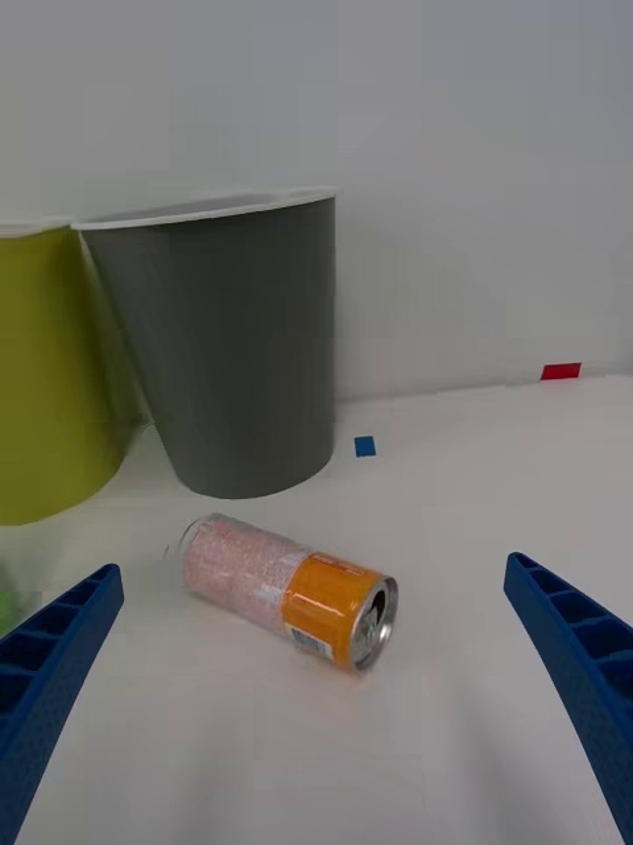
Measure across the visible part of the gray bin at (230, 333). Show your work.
Real size ≈ 26.6 cm
Edge pixels: (203, 202), (252, 495)
Size in pixels = √((252 − 203)² + (495 − 202)²) = 297 px
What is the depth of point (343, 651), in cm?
26.6
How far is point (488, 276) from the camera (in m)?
0.530
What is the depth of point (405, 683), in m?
0.276
